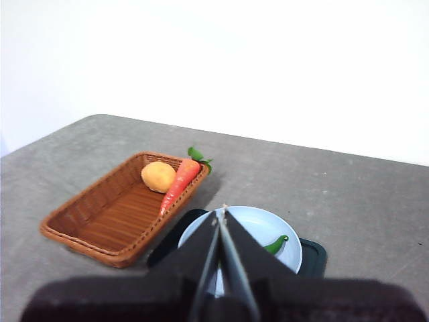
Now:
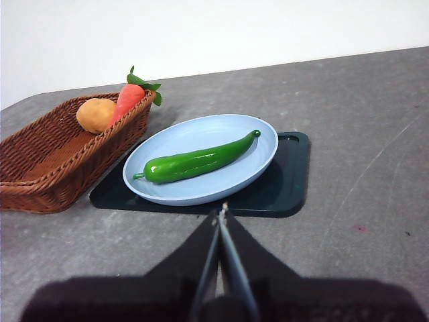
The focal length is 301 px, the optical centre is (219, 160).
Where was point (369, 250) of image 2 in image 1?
out of view
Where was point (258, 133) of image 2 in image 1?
[286, 239]
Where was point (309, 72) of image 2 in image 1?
[339, 169]
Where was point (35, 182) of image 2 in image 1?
[117, 254]
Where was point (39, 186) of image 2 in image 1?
[119, 258]
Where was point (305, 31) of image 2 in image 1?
[343, 128]
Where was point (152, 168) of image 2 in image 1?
hidden
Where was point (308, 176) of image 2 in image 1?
hidden
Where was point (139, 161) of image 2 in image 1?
hidden
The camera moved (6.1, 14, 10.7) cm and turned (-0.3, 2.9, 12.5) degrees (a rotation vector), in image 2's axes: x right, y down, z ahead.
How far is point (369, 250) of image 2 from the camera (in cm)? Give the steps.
In image 1: out of view, so can't triangulate
Depth ≈ 24.8 cm
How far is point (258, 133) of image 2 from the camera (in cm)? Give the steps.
In image 1: (286, 239)
Lens distortion: small
With the camera's turn undone = (286, 239) rotated by (0.3, -2.9, -12.5) degrees = (285, 222)
Parallax in y = 222 − 133 = 89 px
Pixels from centre = 222 − 160 = 62 px
Depth = (focal length × move down − pixels from centre × move ahead) / parallax = (301 × 14 − 62 × 10.7) / 89 = (4214 − 663.4) / 89 = 3550.6 / 89 = 39.9 cm
